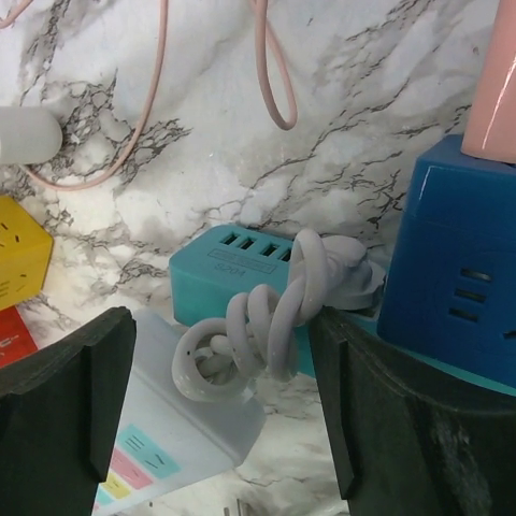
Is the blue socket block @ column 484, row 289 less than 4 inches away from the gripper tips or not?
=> yes
